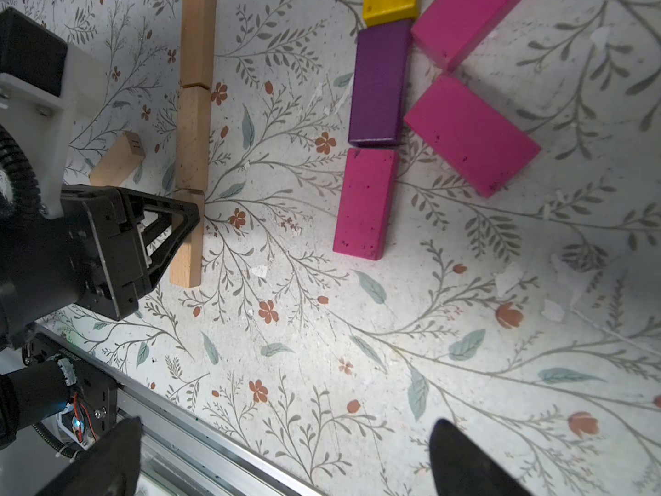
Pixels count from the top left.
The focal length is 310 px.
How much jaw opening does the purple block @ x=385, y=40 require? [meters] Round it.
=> about 0.03 meters
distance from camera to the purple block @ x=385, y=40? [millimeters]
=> about 174 millimeters
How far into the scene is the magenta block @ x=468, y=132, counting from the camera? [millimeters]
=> about 157 millimeters
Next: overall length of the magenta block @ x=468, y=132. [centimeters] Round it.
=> about 6 centimeters
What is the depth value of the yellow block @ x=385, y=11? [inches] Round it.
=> about 7 inches
